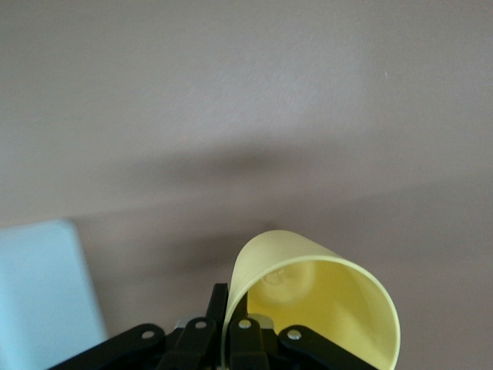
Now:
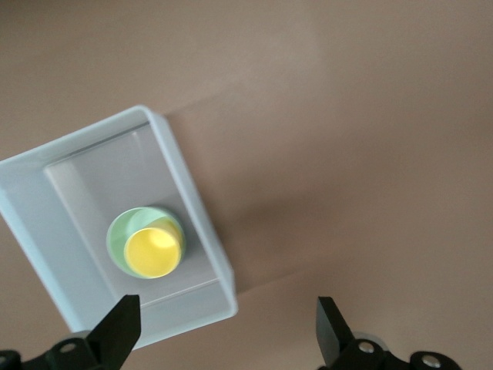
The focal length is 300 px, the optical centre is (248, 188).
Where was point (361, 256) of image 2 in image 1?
out of view
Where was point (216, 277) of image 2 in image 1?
out of view
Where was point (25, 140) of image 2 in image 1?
out of view
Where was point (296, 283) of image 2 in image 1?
out of view
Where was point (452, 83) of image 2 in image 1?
out of view
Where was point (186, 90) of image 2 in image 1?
[115, 199]
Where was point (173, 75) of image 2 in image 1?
[97, 170]
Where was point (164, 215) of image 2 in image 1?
out of view
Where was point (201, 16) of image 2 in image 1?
[165, 78]
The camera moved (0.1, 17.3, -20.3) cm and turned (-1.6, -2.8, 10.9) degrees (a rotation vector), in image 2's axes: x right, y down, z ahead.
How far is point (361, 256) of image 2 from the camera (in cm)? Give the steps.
Match in image 1: out of view, so can't triangulate
Estimated depth ≈ 52.7 cm
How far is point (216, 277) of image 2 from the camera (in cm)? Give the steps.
Match in image 1: out of view, so can't triangulate
Estimated depth ≈ 53.3 cm
